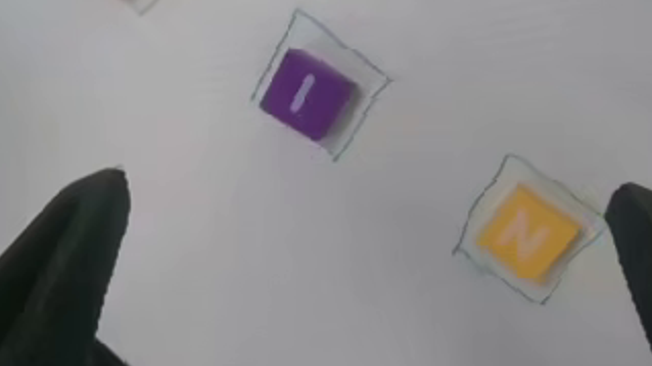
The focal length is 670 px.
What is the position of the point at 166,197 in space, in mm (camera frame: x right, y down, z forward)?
(-78, 7, 326)

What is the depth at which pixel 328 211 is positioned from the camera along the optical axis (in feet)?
1.00

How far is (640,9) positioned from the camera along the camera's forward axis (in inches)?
10.24

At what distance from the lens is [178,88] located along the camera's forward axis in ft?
1.04

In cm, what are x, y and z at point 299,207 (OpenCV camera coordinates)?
(-1.2, 1.2, 30.9)

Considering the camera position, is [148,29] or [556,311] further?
[148,29]

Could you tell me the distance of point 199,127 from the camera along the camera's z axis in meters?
0.32

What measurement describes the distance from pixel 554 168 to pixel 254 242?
13.9cm

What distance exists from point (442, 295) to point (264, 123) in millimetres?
112

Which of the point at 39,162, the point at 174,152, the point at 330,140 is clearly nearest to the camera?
the point at 330,140

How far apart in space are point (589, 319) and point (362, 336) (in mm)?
100

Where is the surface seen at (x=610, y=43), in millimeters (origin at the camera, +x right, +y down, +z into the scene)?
(111, -54, 264)

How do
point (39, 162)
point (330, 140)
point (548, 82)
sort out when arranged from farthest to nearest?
point (39, 162) → point (330, 140) → point (548, 82)

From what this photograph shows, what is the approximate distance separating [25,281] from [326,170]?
0.21 m

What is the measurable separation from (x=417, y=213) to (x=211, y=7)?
0.432 ft

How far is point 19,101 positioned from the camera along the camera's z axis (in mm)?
340

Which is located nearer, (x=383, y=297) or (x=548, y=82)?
(x=548, y=82)

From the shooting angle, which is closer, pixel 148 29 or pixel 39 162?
pixel 148 29

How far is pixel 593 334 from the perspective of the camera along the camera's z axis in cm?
28.1

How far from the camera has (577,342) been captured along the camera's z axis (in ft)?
0.93

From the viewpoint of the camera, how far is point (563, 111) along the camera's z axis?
0.894ft

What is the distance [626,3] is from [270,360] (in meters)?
0.22

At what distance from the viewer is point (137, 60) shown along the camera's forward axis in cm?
31.9
